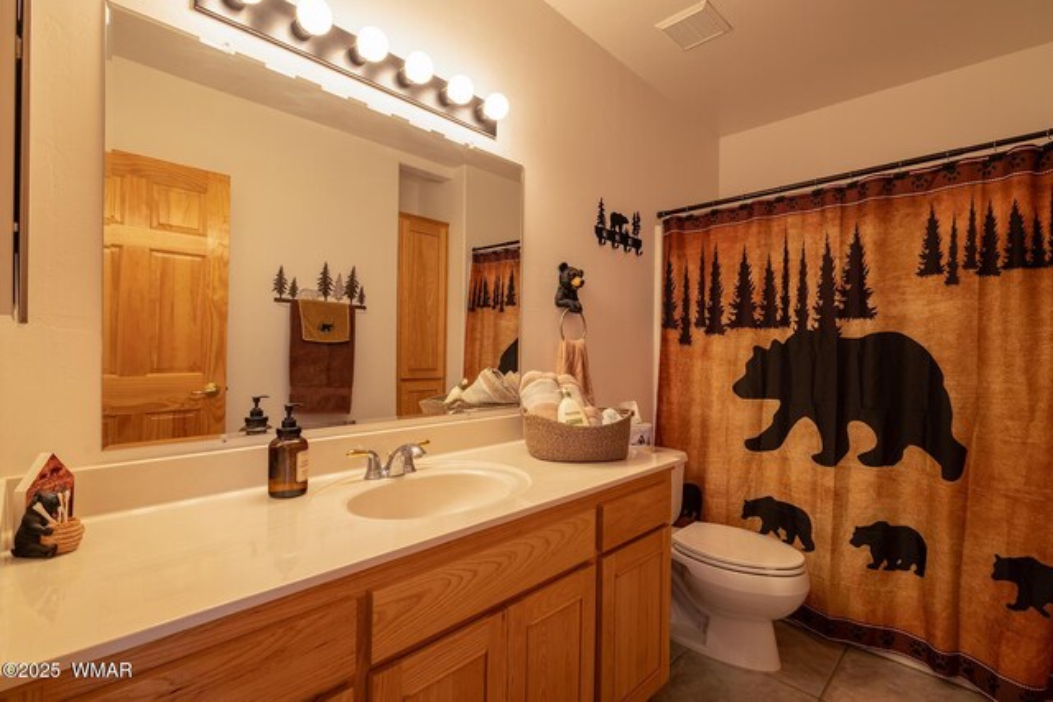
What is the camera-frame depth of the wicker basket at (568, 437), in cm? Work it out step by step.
Edge pixels: (523, 437), (630, 440)
True size parallel to the image plane ≈ 31.9 cm
Apparent size = √((630 - 523)² + (440 - 437)²) = 107 px
Focal length ≈ 490 px
Distance from the camera = focal length × true size / apparent size = 490 × 31.9 / 107 = 146.1 cm
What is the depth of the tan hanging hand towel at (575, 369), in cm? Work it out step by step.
Edge pixels: (582, 338), (590, 404)
True size parallel to the image plane ≈ 25.9 cm
Apparent size = √((590 - 582)² + (404 - 338)²) = 66 px
Distance from the camera = focal length × true size / apparent size = 490 × 25.9 / 66 = 192.3 cm
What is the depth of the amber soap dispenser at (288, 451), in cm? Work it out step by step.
Edge pixels: (289, 403), (286, 498)
True size parallel to the image plane ≈ 20.7 cm
Apparent size = √((289 - 286)² + (498 - 403)²) = 95 px
Distance from the camera = focal length × true size / apparent size = 490 × 20.7 / 95 = 106.8 cm
